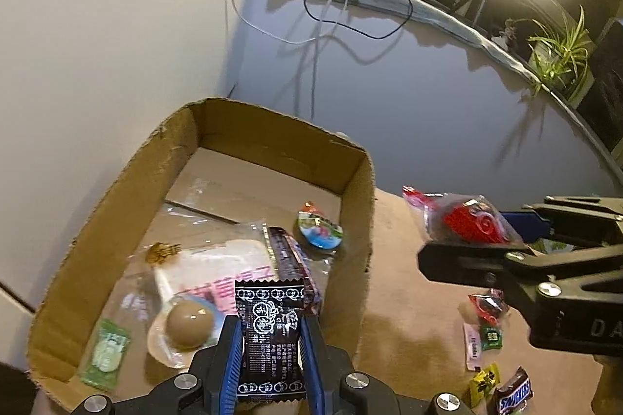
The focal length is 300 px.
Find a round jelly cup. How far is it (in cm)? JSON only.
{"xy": [320, 234], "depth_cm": 23.8}
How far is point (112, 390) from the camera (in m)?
0.16
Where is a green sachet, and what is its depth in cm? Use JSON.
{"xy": [105, 351], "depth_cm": 17.1}
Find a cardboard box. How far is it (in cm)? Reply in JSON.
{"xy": [91, 264], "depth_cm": 17.1}
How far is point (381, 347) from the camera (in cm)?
22.3
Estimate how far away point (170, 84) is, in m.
0.29
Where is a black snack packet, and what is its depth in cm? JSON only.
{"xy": [271, 339], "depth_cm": 11.5}
